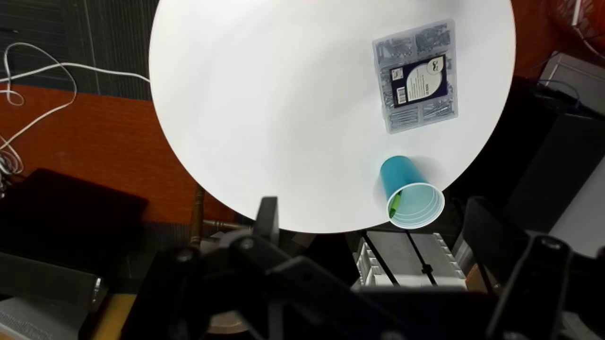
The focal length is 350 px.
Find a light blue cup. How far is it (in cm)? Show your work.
Location: (423, 199)
Edge pixels: (380, 170), (430, 222)
Size in pixels = sqrt((430 - 380)^2 + (222 - 170)^2) = 72 px
Real size: about 12.5 cm
Distance = focal length * real size / size in pixels = 350 * 12.5 / 72 = 60.8 cm
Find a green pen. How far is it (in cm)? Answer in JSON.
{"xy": [398, 196], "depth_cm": 59.8}
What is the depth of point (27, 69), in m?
1.234
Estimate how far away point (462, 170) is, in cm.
66.5
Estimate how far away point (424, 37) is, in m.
0.529
